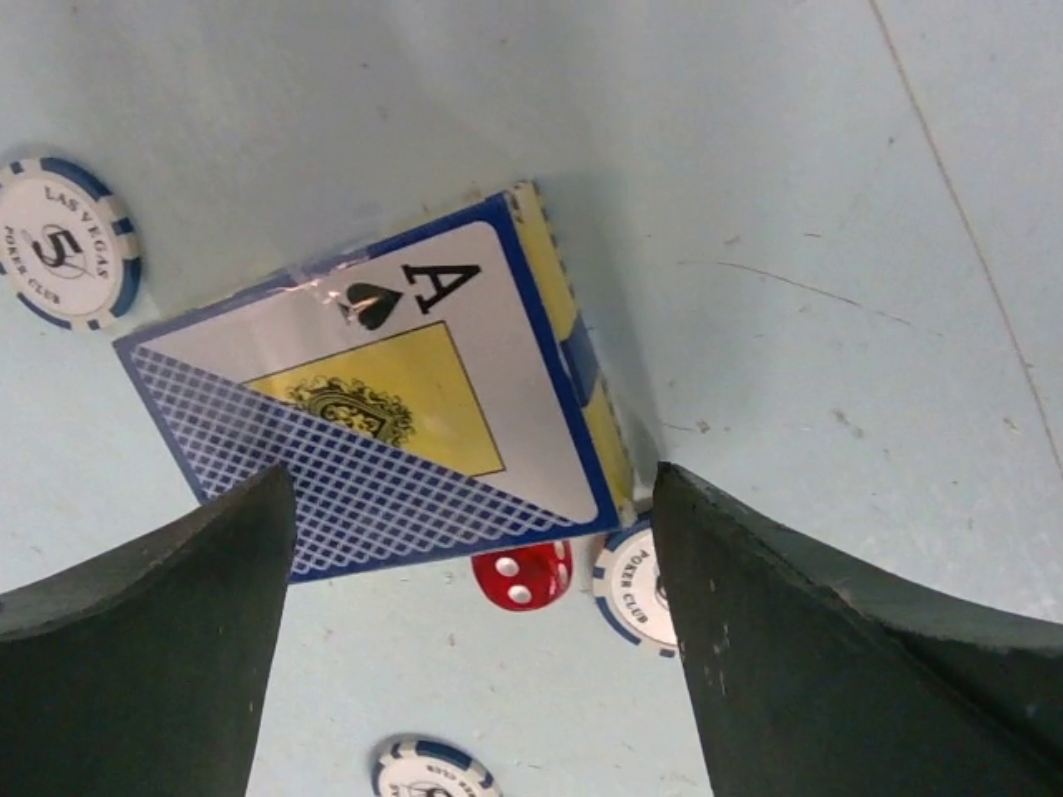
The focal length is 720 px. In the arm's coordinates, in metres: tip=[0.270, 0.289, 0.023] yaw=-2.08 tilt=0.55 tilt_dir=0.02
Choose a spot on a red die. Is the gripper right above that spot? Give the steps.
Red die: at (522, 573)
Where the gripper would land: (475, 483)
Offset right in the picture ≈ 0.011 m
Offset up in the picture ≈ -0.018 m
Picture right, in the arm's axes = (cos(yaw), sin(yaw)) = (cos(-2.08), sin(-2.08)) = (-0.487, -0.873)
Picture up, in the arm's axes = (-sin(yaw), cos(yaw)) = (0.873, -0.487)
Move = offset right × picture right + offset up × picture up = 0.011 × (-0.487, -0.873) + (-0.018) × (0.873, -0.487) = (-0.021, -0.001) m
New position = tip + move = (0.270, 0.289) + (-0.021, -0.001) = (0.249, 0.288) m
Length of the move = √((-0.021)² + (-0.001)²) = 0.021 m
Lined up (within 0.02 m)? 0.021 ≥ 0.02, so no
